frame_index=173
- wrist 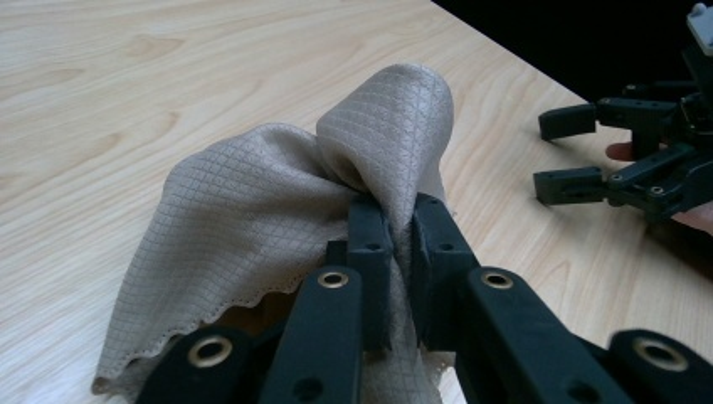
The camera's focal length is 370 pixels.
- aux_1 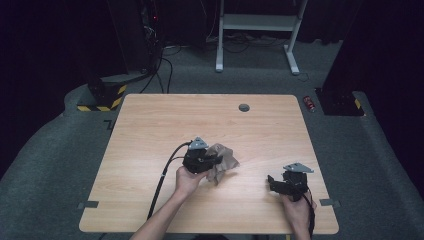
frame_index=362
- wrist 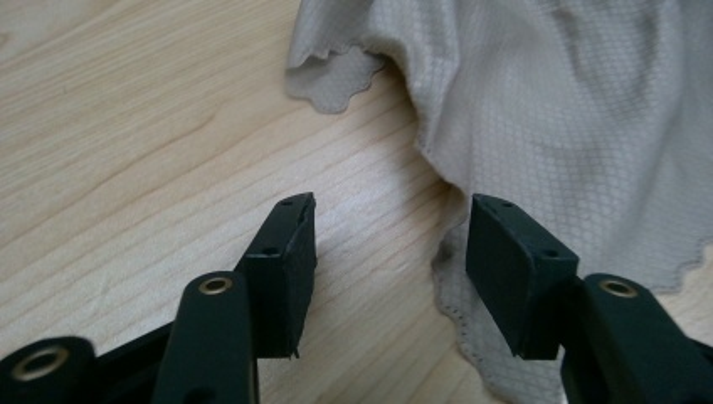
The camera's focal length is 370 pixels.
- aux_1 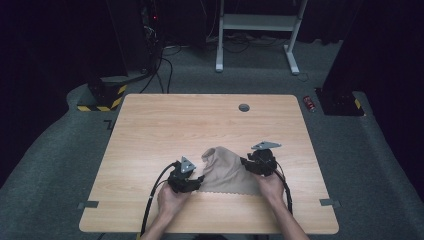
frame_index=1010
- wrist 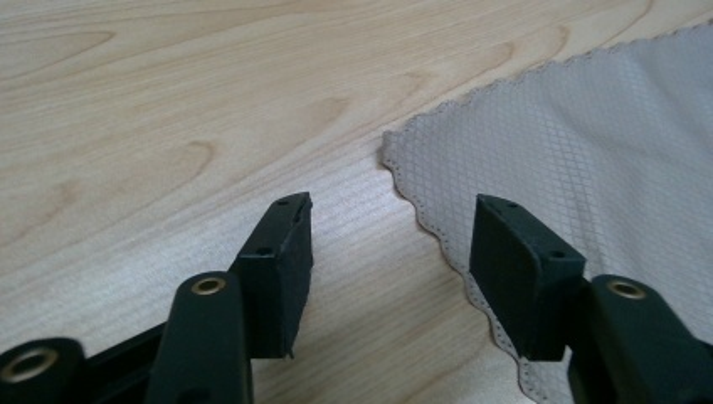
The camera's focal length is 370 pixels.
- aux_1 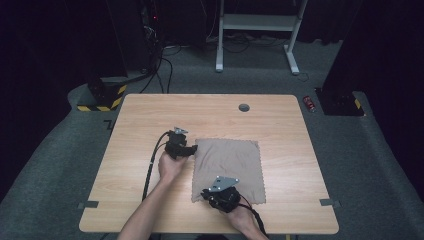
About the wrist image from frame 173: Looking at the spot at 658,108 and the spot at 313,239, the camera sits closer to the spot at 313,239.
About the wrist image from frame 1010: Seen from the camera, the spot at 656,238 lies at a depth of 12.7cm.
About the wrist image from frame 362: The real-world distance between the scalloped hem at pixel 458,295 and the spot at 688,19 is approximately 16.1cm.
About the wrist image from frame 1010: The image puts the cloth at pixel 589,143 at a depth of 14.2cm.
